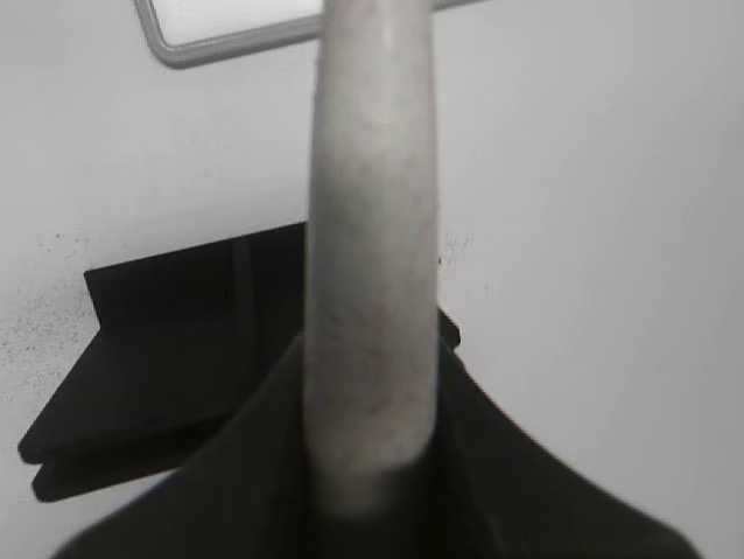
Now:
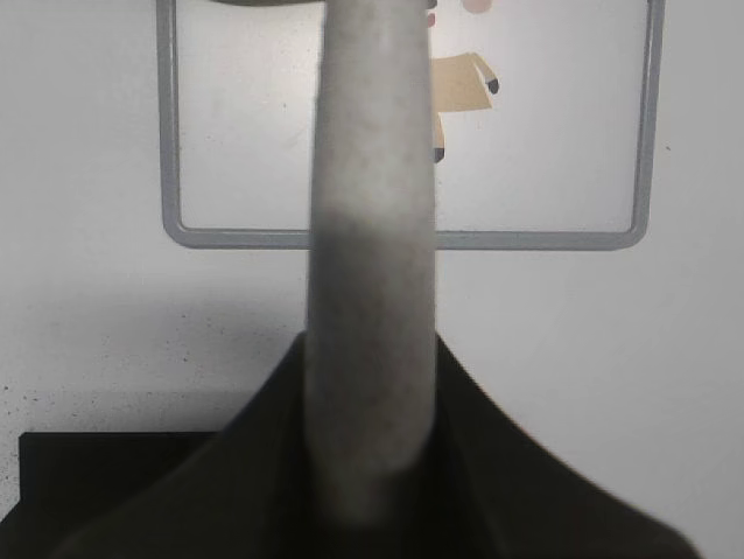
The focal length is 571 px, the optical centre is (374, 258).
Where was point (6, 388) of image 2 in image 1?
[58, 235]
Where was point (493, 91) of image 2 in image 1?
out of view
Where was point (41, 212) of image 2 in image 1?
[36, 66]
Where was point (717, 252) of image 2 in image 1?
out of view
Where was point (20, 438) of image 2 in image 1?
[84, 276]
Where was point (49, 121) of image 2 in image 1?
out of view
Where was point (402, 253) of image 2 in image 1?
moved
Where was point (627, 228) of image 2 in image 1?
out of view
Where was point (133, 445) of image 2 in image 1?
[184, 259]
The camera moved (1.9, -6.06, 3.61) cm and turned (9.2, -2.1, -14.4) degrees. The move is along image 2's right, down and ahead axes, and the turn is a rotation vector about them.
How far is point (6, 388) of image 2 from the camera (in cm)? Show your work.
Same point in image 1: (58, 235)
Lens distortion: small
With the camera's turn undone = (58, 235) rotated by (-9.2, 2.1, 14.4) degrees = (90, 252)
Shift in y = 252 − 388 = -136 px
Pixels from centre = 252 − 258 = -6 px
Depth = (focal length × move down − pixels from centre × move ahead) / shift = (571 × (-6.06) − (-6) × 3.61) / (-136) = (-3460.26 − (-21.66)) / (-136) = -3438.6 / (-136) = 25.3 cm
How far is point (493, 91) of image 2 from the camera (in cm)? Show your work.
Same point in image 1: out of view, so can't triangulate
Estimated depth ≈ 25.6 cm
